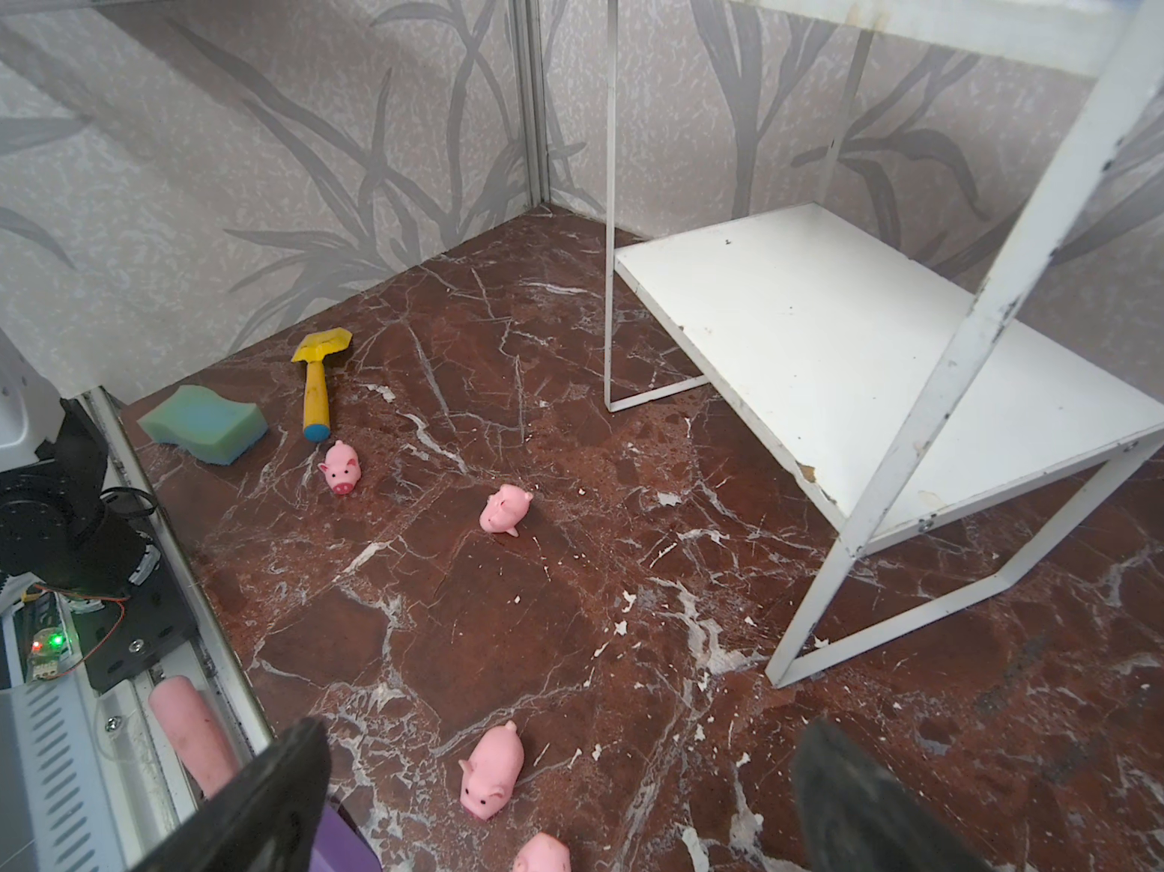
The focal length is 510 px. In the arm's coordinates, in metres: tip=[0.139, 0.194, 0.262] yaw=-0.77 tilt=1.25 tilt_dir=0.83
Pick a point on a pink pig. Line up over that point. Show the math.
Pink pig: pixel (494, 765)
Going straight down, the gripper lands: below the picture
Error right in the picture ≈ -0.053 m
Error up in the picture ≈ 0.059 m
Picture right, in the arm's axes = (cos(yaw), sin(yaw)) = (cos(-0.77), sin(-0.77)) = (0.718, -0.696)
Picture up, in the arm's axes = (-sin(yaw), cos(yaw)) = (0.696, 0.718)
Move = error right * picture right + error up * picture up = -0.053 * (0.718, -0.696) + 0.059 * (0.696, 0.718) = (0.003, 0.079) m
Goal = tip + move = (0.139, 0.194) + (0.003, 0.079) = (0.142, 0.273) m
Distance to move = sqrt(0.003^2 + 0.079^2) = 0.079 m
Lined up before moving (within 0.02 m)? 0.079 >= 0.02, so no
